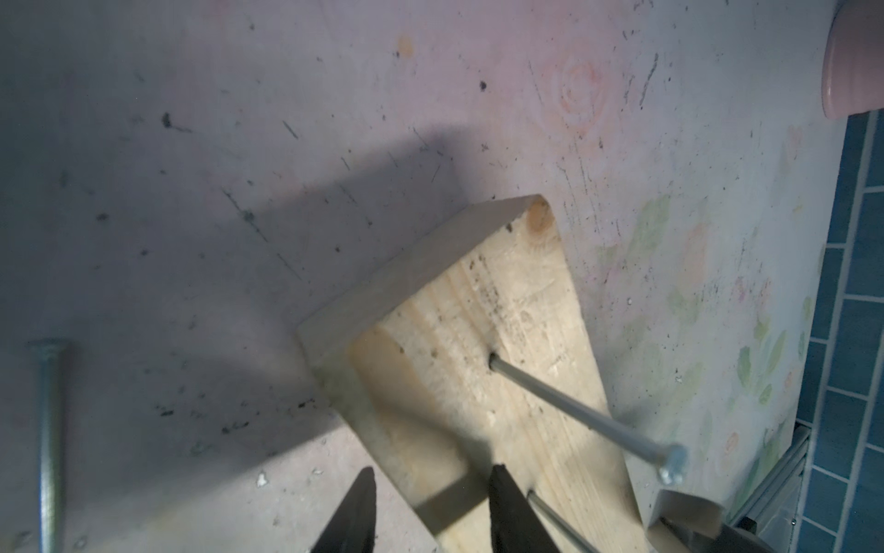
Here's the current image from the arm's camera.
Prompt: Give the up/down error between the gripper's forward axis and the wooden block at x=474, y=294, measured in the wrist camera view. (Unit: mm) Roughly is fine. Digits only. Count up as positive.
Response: +51

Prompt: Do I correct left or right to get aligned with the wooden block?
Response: right

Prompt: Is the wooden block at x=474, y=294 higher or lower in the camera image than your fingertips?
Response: higher

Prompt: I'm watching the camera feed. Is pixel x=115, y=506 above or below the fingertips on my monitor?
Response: below

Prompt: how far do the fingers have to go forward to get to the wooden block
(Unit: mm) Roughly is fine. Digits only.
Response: 11

